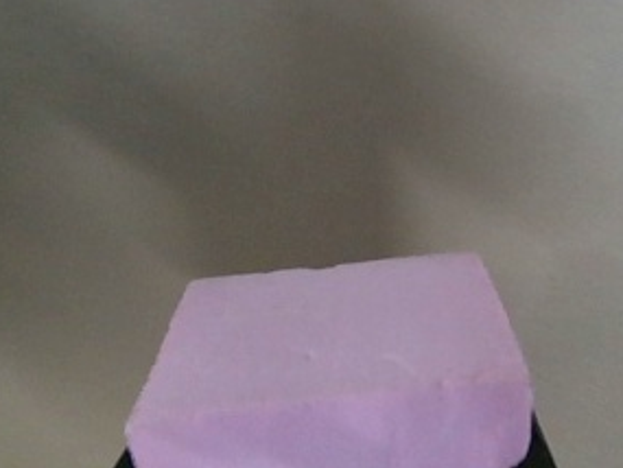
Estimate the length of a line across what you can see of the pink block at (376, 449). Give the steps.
True size ≈ 6.1 cm
Edge pixels: (130, 449), (525, 449)
Size in the image = 525 − 130 = 395 px
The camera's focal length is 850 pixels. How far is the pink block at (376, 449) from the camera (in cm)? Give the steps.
Depth = focal length × true size ÷ size in the image = 850 × 6.1 ÷ 395 = 13.1 cm
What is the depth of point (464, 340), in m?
0.141
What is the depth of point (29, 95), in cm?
26.3
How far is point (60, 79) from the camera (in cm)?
26.0
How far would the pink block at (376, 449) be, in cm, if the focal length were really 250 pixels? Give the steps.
Depth = focal length × true size ÷ size in the image = 250 × 6.1 ÷ 395 = 3.9 cm
